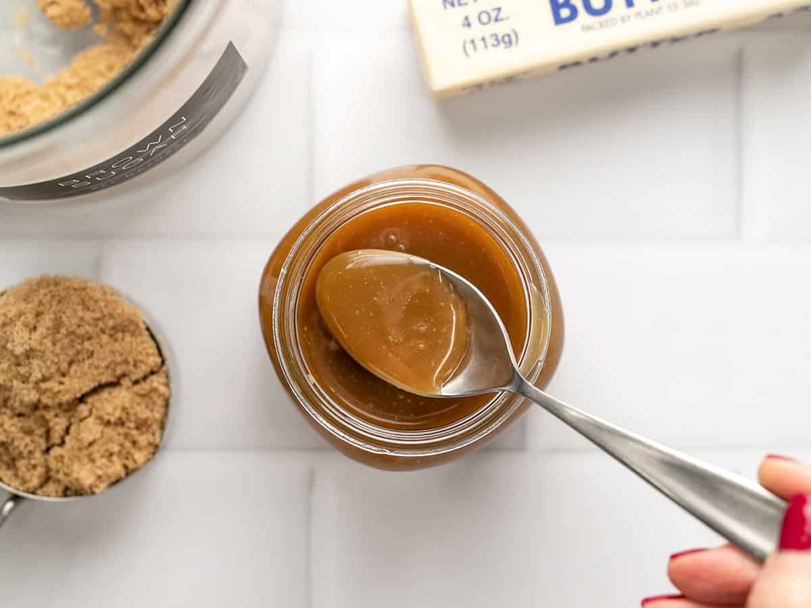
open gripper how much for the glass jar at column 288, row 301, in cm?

Looks like 8.6cm.

